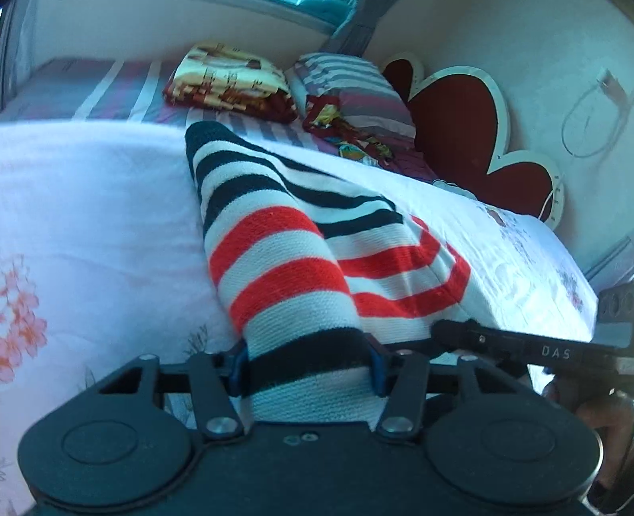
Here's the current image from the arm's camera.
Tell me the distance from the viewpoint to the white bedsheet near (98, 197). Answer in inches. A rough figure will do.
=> The depth is 7 in.
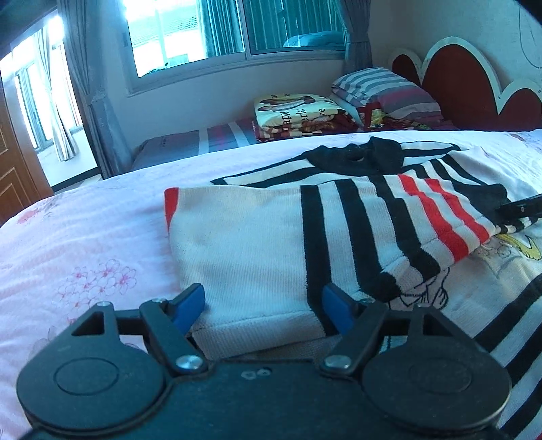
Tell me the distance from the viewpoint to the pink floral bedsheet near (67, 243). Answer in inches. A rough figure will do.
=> The depth is 10 in.
